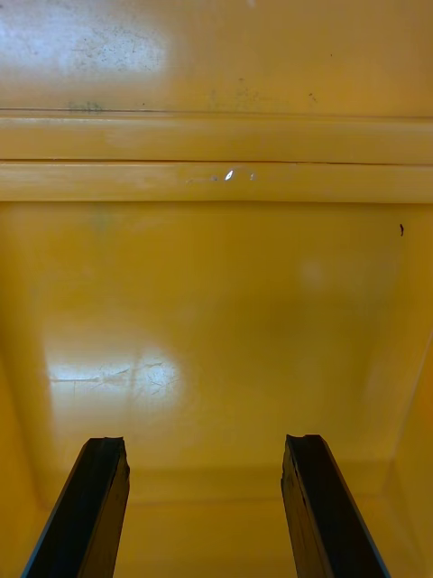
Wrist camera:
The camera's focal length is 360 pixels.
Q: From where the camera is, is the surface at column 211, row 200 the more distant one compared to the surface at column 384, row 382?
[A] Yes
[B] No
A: B
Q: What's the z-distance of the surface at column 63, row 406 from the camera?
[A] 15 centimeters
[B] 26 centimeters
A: B
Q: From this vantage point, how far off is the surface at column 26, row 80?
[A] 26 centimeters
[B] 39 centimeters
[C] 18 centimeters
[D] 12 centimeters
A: C
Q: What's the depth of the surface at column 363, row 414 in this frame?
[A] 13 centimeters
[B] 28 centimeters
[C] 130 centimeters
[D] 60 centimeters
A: B
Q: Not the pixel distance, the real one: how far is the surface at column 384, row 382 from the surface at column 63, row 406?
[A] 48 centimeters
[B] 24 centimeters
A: B
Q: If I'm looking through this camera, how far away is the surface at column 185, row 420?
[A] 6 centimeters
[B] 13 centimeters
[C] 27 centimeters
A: C
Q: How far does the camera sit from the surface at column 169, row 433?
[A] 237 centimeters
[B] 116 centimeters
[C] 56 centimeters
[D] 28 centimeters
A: D
